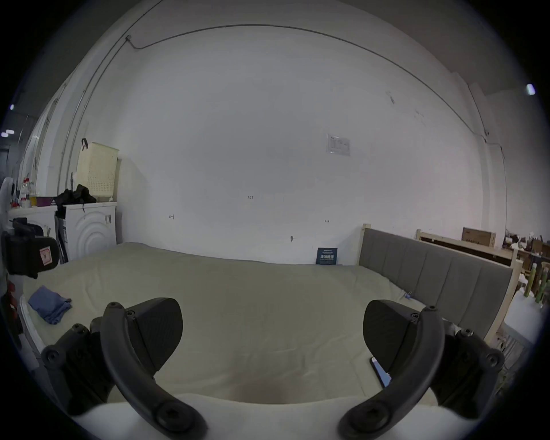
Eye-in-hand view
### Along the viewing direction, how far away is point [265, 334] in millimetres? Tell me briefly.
In camera coordinates, point [265, 334] has a depth of 448 millimeters.

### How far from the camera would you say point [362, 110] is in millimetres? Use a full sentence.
From where the picture was taken, point [362, 110] is about 1191 millimeters away.

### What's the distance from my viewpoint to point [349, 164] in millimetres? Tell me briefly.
Point [349, 164] is at a depth of 1232 millimeters.

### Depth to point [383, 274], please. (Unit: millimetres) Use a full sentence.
As far as I can tell, point [383, 274] is 856 millimeters from the camera.

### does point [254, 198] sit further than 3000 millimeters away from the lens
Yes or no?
no

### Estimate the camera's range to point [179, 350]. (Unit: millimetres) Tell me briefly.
Point [179, 350] lies at roughly 307 millimeters from the camera.

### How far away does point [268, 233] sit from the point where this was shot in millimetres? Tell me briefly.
Point [268, 233] is at a depth of 1229 millimeters.

